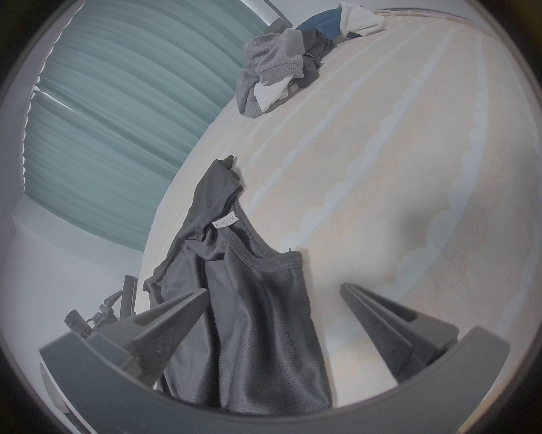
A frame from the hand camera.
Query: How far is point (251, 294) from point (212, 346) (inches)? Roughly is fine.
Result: Straight-line distance, point (251, 294) to point (212, 346): 3 inches.
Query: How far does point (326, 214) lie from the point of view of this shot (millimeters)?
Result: Looking through the camera, point (326, 214) is about 105 millimeters away.
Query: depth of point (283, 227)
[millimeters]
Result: The z-distance from the camera to point (283, 227) is 127 millimeters.
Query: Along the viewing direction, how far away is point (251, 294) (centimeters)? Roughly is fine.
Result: The distance between the lens and point (251, 294) is 11 centimeters.
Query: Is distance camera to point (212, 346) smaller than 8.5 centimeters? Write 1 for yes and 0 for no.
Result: 0
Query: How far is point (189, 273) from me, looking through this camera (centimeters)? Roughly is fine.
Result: Point (189, 273) lies at roughly 21 centimeters from the camera.
